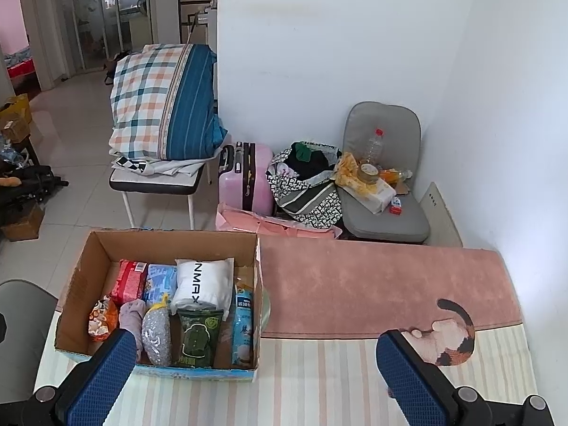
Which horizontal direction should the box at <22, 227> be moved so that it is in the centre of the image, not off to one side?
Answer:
right
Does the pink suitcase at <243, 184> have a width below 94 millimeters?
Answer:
no
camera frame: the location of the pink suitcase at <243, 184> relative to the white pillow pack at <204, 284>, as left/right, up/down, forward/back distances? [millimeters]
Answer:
39 millimeters right, 317 millimeters up, 636 millimeters forward
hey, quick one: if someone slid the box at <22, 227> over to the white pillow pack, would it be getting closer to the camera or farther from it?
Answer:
closer
